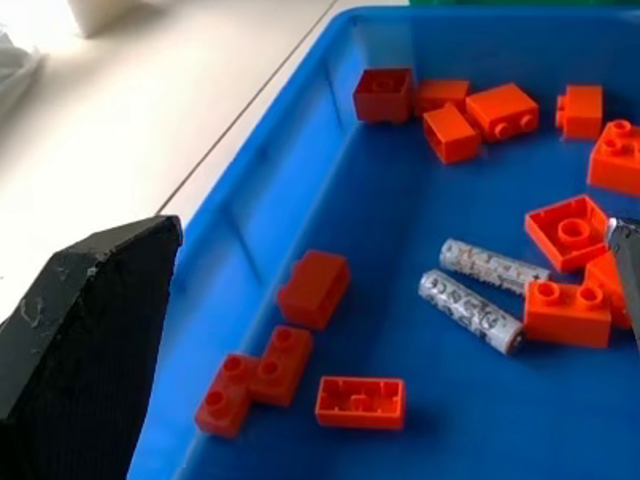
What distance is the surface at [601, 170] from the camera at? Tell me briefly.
28.4 cm, roughly.
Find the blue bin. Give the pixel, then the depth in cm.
[308, 170], 32.0 cm
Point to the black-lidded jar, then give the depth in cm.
I can't tell, because I don't see any black-lidded jar.
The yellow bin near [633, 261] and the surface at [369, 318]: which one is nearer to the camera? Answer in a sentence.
I can't see the yellow bin here.
